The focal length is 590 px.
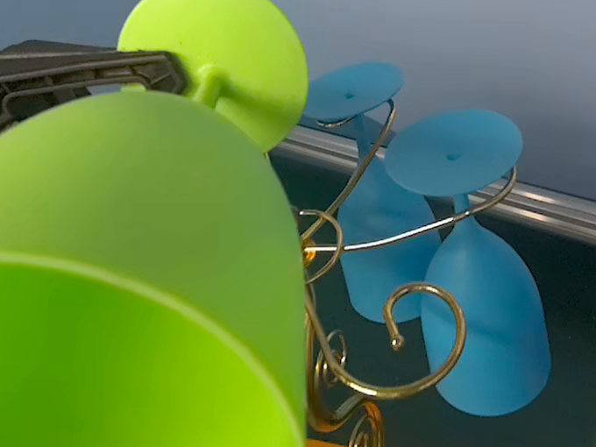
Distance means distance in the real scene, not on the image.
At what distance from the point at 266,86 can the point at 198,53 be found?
0.099 ft

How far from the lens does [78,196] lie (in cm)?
9.7

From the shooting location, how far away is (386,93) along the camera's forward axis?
380mm

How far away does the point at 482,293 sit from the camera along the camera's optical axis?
34.6 centimetres

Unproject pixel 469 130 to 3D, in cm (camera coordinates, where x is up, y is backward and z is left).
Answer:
(5.1, -32.5, -10.0)

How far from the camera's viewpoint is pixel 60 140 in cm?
11.1

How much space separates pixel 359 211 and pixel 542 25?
295 mm

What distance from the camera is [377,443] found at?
0.458 meters

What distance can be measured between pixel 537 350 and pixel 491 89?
35.9 centimetres

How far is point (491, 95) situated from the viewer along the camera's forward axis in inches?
25.53

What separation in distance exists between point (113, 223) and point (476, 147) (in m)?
0.253

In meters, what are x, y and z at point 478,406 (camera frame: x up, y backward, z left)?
(-0.107, -0.378, -0.118)

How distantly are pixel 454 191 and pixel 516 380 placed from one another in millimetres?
144

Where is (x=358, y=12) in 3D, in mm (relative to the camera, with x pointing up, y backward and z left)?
(247, -709, -78)

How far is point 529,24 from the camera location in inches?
22.03

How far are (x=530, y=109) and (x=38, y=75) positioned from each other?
1.741 feet

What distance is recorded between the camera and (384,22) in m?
0.689

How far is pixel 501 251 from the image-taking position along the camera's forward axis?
0.351m

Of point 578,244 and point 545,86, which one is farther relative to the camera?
point 578,244
